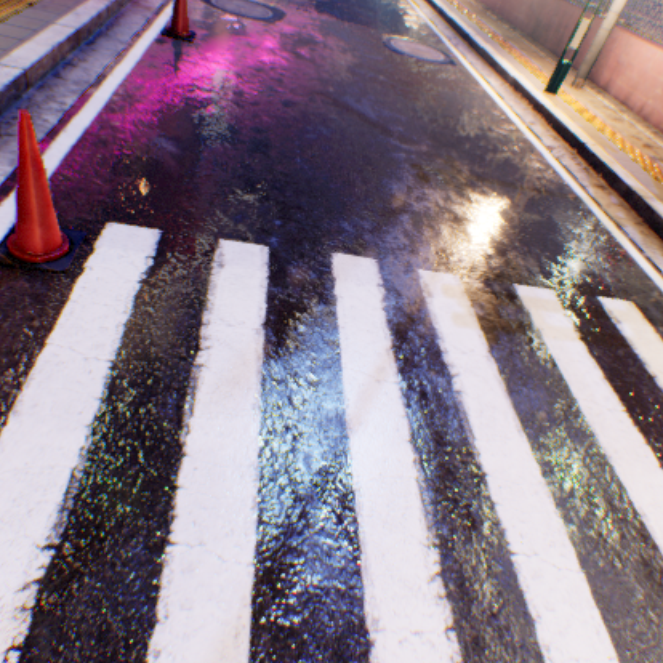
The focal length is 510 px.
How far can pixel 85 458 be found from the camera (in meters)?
2.23

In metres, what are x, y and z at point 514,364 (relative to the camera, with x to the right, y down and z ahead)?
(1.17, 0.19, 3.30)

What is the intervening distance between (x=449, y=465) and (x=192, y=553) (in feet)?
4.12

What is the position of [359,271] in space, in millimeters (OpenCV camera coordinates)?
(201, -447, 3607)

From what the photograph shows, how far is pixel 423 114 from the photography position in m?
6.38

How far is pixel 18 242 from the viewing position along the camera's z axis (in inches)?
114

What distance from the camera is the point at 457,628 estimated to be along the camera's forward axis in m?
2.13

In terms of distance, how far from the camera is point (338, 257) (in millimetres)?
3670

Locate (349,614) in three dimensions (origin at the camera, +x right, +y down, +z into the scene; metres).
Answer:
(0.07, 1.03, 2.08)

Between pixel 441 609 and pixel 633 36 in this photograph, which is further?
pixel 633 36

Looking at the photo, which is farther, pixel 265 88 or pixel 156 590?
pixel 265 88

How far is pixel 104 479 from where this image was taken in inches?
86.4

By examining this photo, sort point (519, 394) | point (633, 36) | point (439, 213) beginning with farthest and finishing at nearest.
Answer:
point (633, 36), point (439, 213), point (519, 394)

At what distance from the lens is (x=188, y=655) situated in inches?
73.7

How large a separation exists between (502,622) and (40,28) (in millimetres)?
6207

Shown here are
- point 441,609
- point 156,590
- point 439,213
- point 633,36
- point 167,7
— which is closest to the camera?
point 156,590

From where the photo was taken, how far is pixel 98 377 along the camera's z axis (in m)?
2.51

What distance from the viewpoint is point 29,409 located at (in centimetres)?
232

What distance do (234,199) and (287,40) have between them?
16.2ft

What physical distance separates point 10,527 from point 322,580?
117 cm

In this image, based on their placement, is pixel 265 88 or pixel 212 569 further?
pixel 265 88

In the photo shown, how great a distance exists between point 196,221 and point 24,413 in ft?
5.68

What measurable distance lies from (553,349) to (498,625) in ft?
6.15
